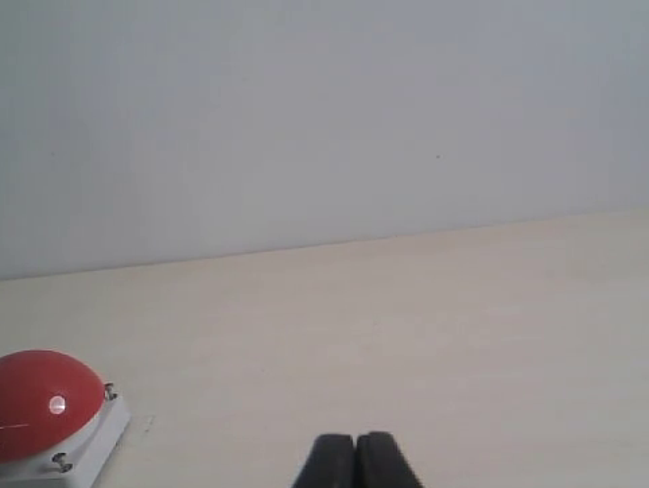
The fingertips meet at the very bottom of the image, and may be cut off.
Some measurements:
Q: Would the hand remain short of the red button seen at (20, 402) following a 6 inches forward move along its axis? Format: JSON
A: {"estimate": true}
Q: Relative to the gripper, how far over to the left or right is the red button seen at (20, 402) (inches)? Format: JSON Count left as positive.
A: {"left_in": 7.4}
